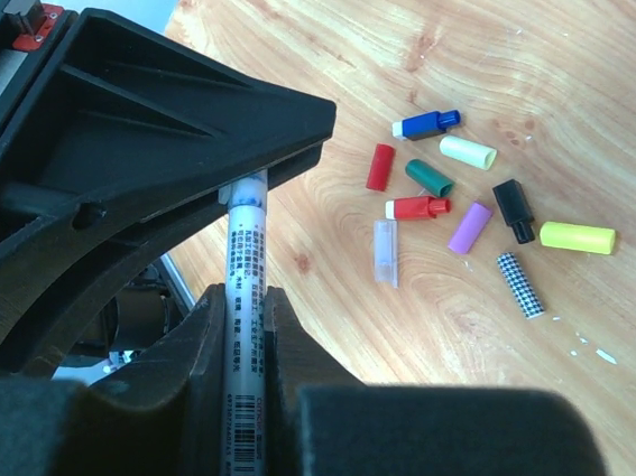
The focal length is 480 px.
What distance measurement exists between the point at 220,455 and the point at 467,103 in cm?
26.2

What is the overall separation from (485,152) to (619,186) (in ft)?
0.216

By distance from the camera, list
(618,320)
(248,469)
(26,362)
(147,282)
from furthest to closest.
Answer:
1. (147,282)
2. (618,320)
3. (26,362)
4. (248,469)

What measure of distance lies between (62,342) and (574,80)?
0.272 meters

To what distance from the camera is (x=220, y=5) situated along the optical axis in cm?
47.1

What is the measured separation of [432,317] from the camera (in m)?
0.301

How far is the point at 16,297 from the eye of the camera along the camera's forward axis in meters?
0.107

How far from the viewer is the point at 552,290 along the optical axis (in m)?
0.262

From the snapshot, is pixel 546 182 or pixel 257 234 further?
pixel 546 182

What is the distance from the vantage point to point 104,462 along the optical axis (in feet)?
0.140

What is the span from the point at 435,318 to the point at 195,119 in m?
0.209

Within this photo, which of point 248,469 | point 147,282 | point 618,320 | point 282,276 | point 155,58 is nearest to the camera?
point 248,469

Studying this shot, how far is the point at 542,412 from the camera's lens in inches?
1.34

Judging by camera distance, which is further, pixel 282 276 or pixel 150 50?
pixel 282 276

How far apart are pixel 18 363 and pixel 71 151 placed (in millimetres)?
60

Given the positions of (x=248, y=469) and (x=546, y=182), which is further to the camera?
(x=546, y=182)

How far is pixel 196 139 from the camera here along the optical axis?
0.451 feet

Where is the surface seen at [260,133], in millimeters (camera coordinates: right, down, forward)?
(-17, -31, 142)

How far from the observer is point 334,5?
1.236 ft

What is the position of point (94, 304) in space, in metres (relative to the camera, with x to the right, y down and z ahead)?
(-0.068, 0.020, 0.140)

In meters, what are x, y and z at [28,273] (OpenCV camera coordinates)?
(-0.068, 0.008, 0.107)

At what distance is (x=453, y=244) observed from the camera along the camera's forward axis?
0.945 feet
